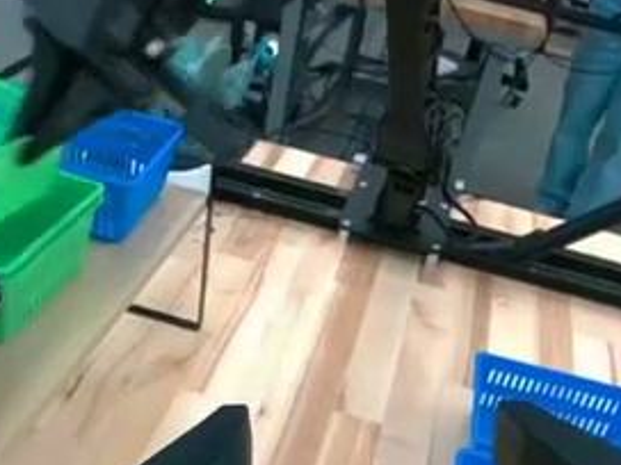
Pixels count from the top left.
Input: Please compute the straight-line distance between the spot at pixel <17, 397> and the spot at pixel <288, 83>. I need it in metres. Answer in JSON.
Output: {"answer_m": 2.04}
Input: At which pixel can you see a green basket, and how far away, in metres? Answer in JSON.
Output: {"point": [12, 240], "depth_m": 0.44}
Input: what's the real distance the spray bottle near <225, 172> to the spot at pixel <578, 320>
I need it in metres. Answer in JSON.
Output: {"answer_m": null}
